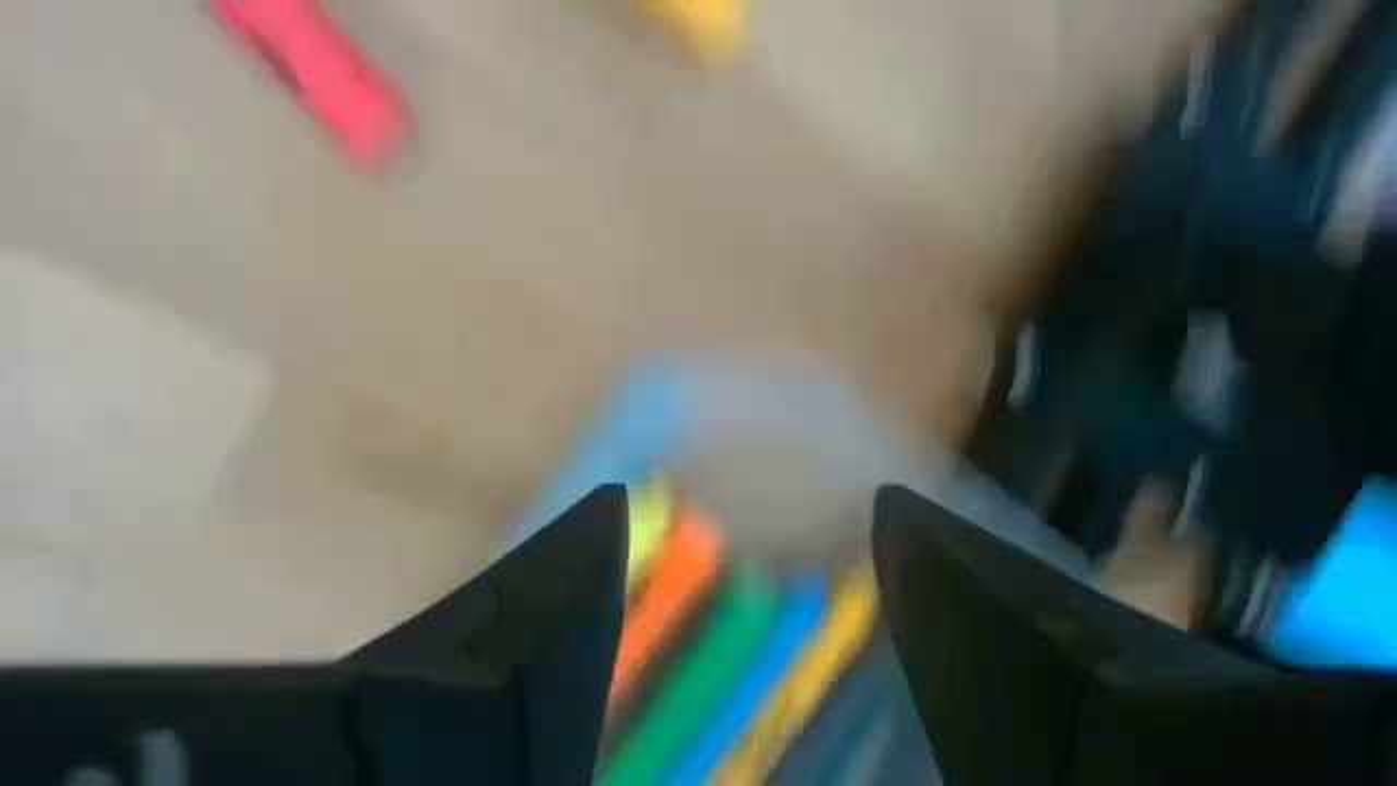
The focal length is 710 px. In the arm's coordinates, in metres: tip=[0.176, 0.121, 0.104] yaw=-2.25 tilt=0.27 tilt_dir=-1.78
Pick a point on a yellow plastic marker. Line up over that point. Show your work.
Yellow plastic marker: at (647, 498)
Going straight down, the gripper lands at: (646, 373)
Offset right in the image ≈ 0.000 m
Offset up in the image ≈ -0.040 m
Image right, in the arm's axes = (cos(yaw), sin(yaw)) = (cos(-2.25), sin(-2.25)) = (-0.628, -0.778)
Image up, in the arm's axes = (-sin(yaw), cos(yaw)) = (0.778, -0.628)
Move = offset right × image right + offset up × image up = 0.000 × (-0.628, -0.778) + (-0.040) × (0.778, -0.628) = (-0.031, 0.025) m
Target = tip + move = (0.176, 0.121) + (-0.031, 0.025) = (0.145, 0.146) m
Distance to move = √((-0.031)² + 0.025²) = 0.040 m
Lined up to begin with (within 0.02 m)? 0.040 ≥ 0.02, so no
